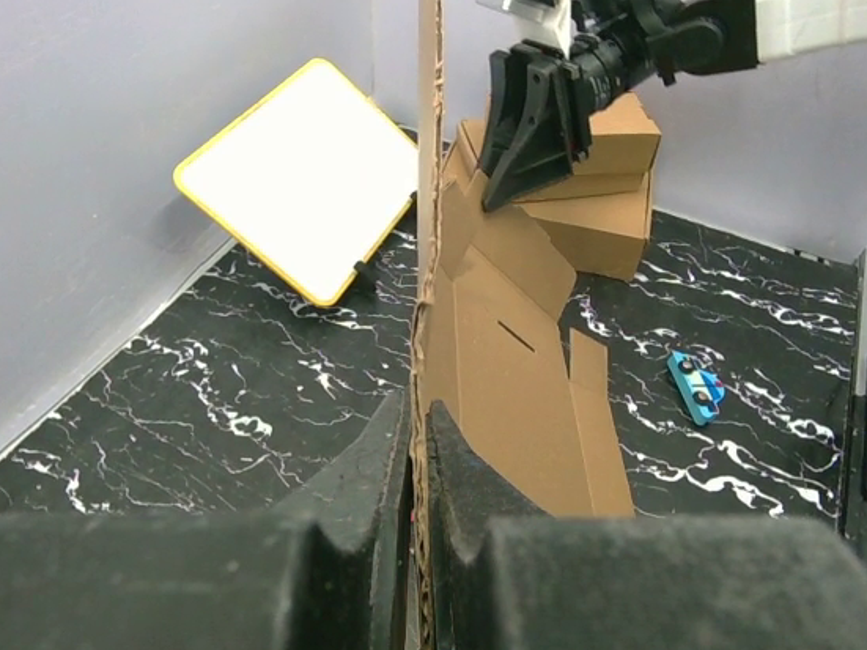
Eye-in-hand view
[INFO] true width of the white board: 8.2 inches
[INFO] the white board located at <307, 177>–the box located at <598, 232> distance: 13.4 inches
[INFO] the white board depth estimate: 27.9 inches
